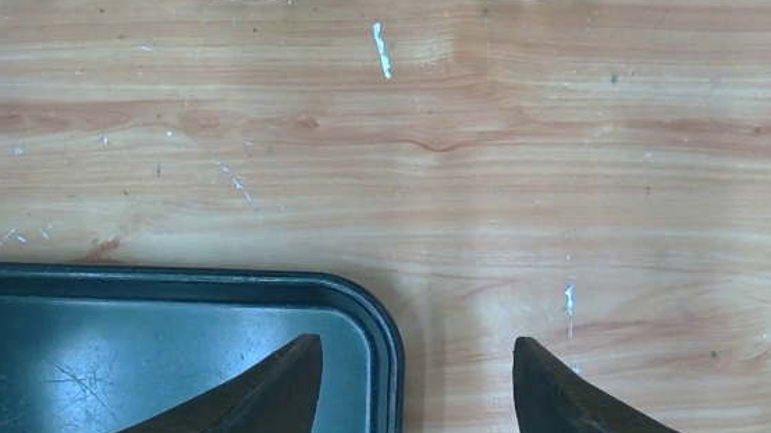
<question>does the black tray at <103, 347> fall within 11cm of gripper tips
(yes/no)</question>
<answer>no</answer>
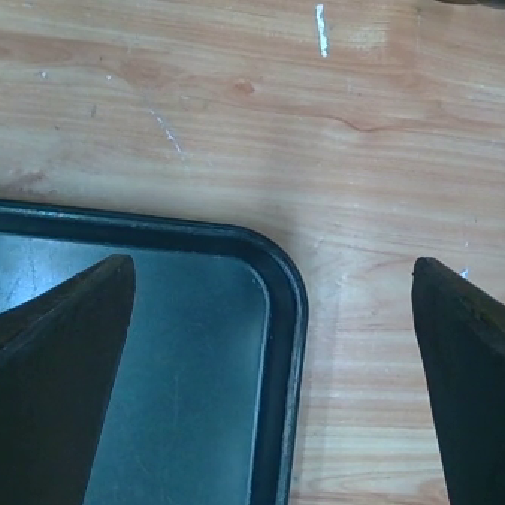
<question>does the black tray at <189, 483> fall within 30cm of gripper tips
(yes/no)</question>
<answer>yes</answer>
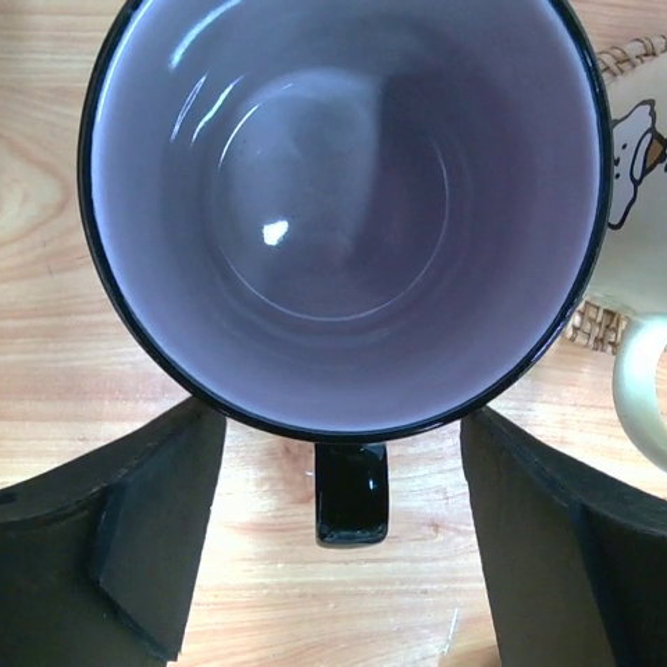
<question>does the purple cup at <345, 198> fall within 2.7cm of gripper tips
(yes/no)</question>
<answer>no</answer>
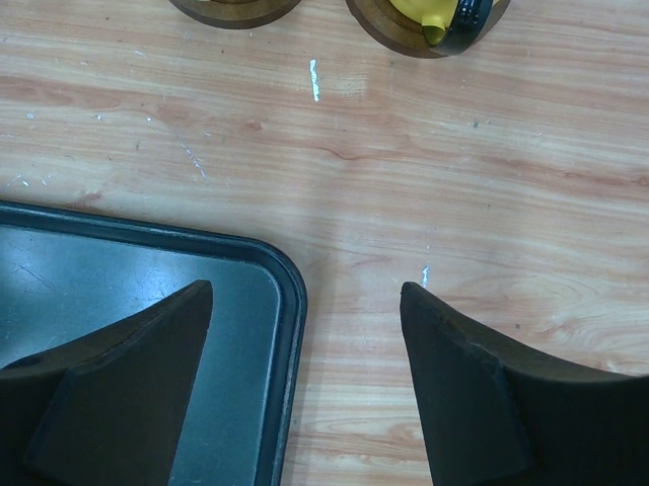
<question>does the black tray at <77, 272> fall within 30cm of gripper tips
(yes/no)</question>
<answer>yes</answer>
